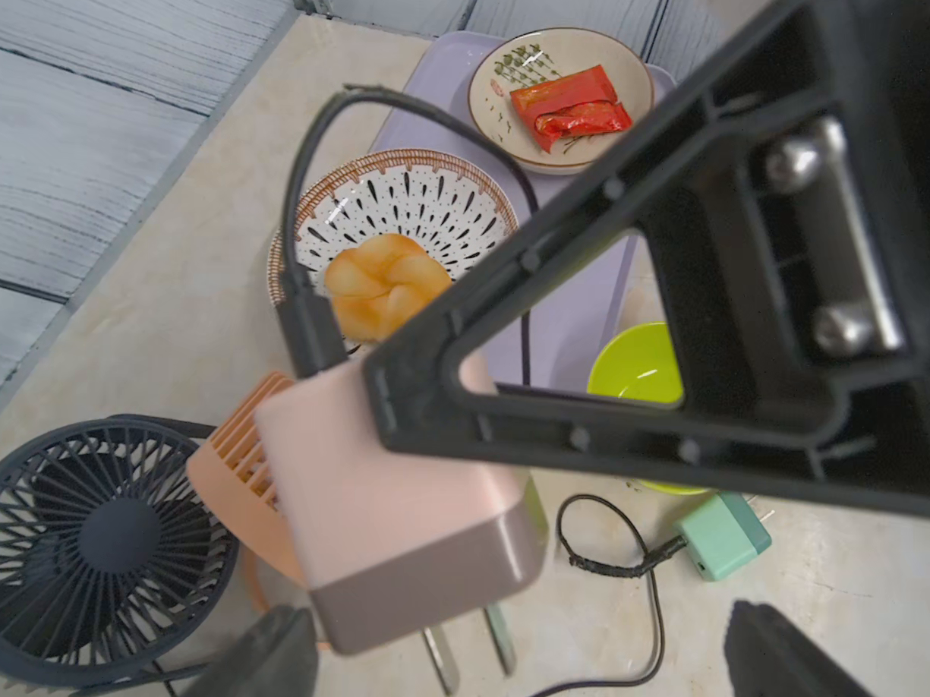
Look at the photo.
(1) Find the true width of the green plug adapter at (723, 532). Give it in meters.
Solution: 0.048 meters
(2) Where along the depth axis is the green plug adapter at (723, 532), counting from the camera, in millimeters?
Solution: 321 millimeters
